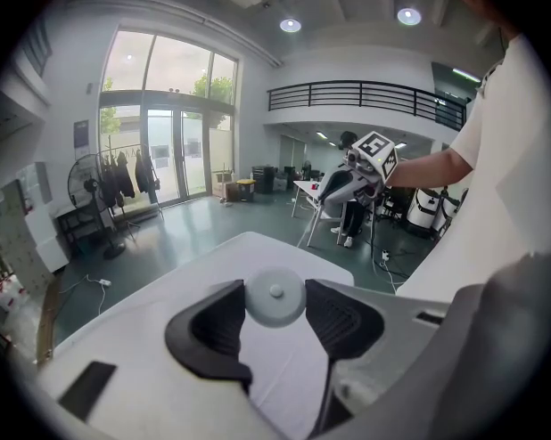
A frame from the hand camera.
**quick check: pixel x=324, y=226 or the round pale-grey tape measure @ x=275, y=296 closer to cam? Use a full sentence.**
Of pixel x=324, y=226 and the round pale-grey tape measure @ x=275, y=296, the one in front from the camera's view is the round pale-grey tape measure @ x=275, y=296.

**Can you estimate how far the round pale-grey tape measure @ x=275, y=296 is from pixel x=342, y=217, in feet? Use a full sentence.**
Going straight from pixel x=342, y=217 to the round pale-grey tape measure @ x=275, y=296 covers 7 ft.

**From this vantage point, how far off is pixel x=198, y=199, in feet? Tell me briefly.**
Measured from the camera, pixel x=198, y=199 is 12 ft away.

**Which has the larger depth value, pixel x=357, y=125 or pixel x=342, y=217? Use a full sentence.**
Measured from the camera, the farther of pixel x=357, y=125 and pixel x=342, y=217 is pixel x=357, y=125.

**Tell me the distance between the camera and pixel x=244, y=214. Give it in feet. Tell me briefly.**
Pixel x=244, y=214 sits 10 ft from the camera.

**Range to pixel x=205, y=149, in feet? Answer in a sentence.**
The distance from the camera to pixel x=205, y=149 comes out to 11 ft.

